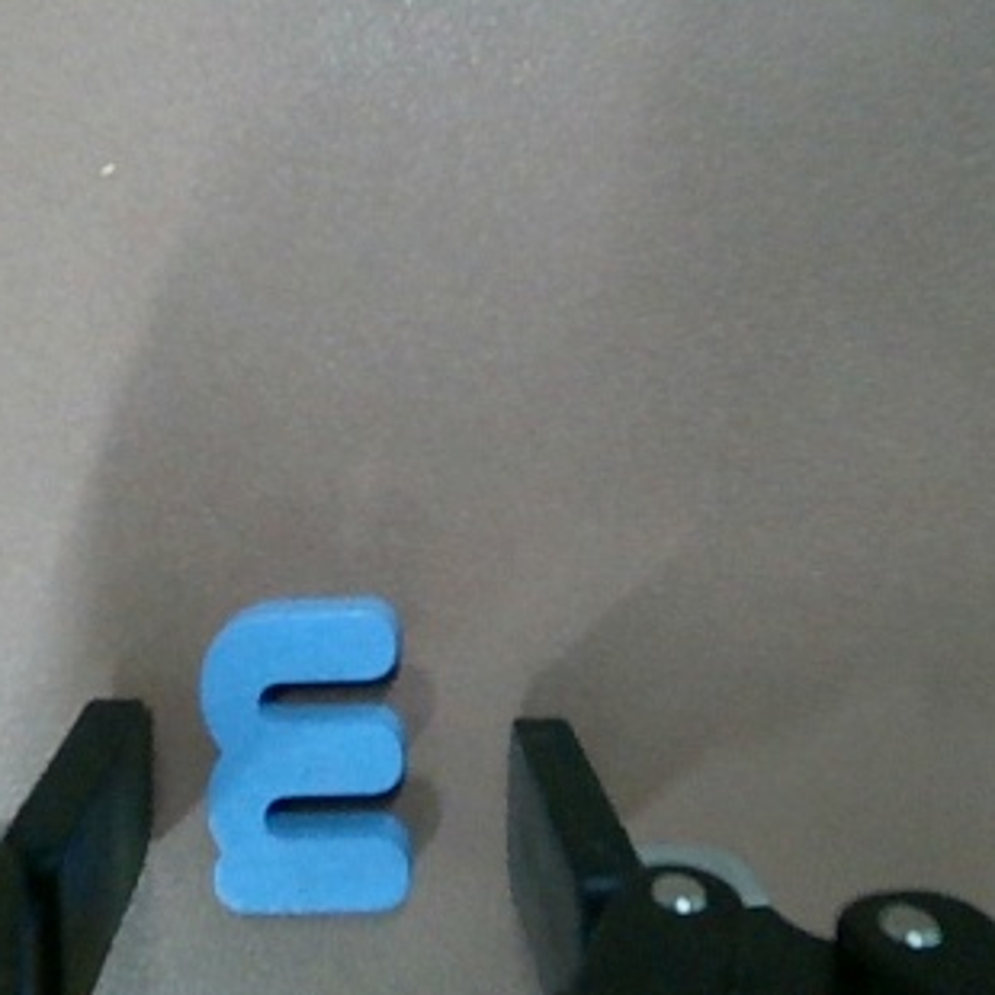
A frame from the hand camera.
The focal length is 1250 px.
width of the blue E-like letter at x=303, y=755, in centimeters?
About 2.3 cm across.
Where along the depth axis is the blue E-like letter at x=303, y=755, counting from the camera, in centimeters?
The camera is 14.9 cm from the blue E-like letter at x=303, y=755.
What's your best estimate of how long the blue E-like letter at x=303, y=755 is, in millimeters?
I make the blue E-like letter at x=303, y=755 about 38 mm.
